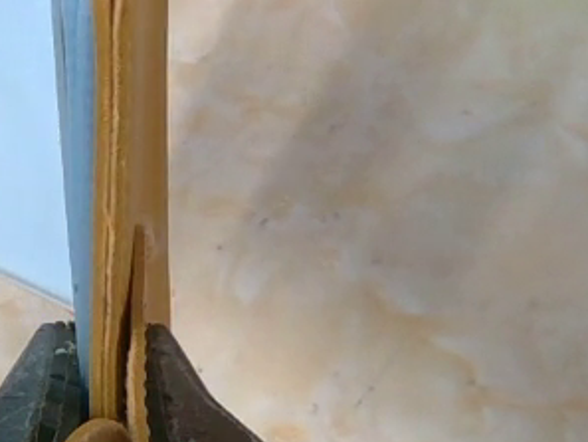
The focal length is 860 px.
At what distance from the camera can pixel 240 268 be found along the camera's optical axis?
0.294 m

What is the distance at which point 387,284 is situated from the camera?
261 mm

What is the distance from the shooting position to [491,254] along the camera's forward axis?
246mm

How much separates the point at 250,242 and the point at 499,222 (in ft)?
0.279

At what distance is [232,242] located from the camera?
300mm

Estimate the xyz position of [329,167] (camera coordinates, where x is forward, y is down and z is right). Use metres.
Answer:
(0.287, -0.017, 0.010)

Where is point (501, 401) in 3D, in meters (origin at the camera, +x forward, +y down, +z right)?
(0.230, 0.046, 0.051)

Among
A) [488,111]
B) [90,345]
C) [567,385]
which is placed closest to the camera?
[90,345]

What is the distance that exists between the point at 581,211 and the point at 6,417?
0.585 ft

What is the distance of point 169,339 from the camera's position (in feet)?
0.425

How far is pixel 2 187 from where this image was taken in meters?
0.189

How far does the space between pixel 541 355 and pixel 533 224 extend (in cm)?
3.5

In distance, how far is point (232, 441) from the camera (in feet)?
0.305

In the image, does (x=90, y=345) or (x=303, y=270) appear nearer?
(x=90, y=345)

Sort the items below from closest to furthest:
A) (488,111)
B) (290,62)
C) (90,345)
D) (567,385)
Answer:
(90,345)
(567,385)
(488,111)
(290,62)

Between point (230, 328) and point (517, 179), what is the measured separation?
0.332 ft

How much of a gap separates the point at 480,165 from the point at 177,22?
0.519ft

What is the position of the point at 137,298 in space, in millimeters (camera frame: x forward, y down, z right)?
(123, 11, -23)

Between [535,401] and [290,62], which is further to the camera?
[290,62]

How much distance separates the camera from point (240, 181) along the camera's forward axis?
30.7 centimetres

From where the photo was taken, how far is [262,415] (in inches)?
10.59

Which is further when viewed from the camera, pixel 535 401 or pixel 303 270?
pixel 303 270

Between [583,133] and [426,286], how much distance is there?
0.057 m
